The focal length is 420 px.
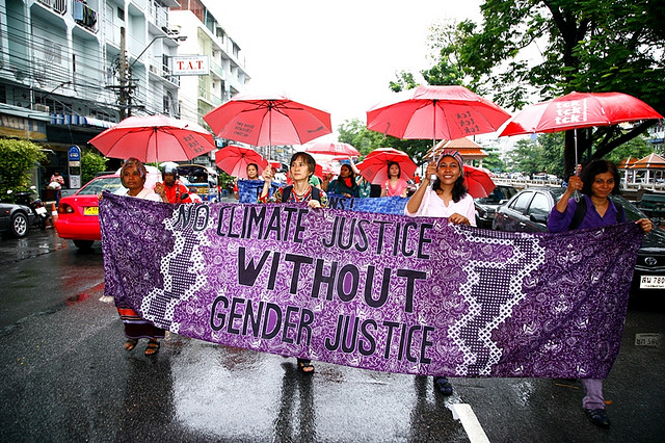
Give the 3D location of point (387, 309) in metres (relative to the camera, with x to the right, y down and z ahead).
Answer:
(0.41, 0.66, 3.15)

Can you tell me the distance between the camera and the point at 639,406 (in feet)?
10.5

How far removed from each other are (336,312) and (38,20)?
76.1 feet

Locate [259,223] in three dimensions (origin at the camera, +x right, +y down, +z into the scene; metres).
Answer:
(-0.62, 0.01, 3.51)

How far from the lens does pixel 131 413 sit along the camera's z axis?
116 inches

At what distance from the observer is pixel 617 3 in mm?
8703

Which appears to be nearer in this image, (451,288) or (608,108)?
(451,288)

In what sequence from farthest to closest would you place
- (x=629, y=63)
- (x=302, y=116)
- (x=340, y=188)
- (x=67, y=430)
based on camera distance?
1. (x=629, y=63)
2. (x=340, y=188)
3. (x=302, y=116)
4. (x=67, y=430)

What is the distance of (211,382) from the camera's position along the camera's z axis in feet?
11.3

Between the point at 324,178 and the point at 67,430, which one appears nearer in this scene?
the point at 67,430

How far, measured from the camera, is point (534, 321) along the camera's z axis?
303cm

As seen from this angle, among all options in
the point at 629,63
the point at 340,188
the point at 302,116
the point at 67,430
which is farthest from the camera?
the point at 629,63

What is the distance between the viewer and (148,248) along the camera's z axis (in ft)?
12.0

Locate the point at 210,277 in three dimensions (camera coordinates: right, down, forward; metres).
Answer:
(-1.01, 0.46, 3.46)

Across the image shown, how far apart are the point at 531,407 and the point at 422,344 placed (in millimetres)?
1007

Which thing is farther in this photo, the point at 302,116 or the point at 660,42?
the point at 660,42

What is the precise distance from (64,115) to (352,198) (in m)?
17.4

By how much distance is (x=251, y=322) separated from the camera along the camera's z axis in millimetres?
3285

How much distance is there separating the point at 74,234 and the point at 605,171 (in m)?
9.04

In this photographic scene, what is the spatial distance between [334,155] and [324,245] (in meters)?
9.62

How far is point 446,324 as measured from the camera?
3072 millimetres

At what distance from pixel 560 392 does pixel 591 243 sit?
1.29 meters

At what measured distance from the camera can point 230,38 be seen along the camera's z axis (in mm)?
53188
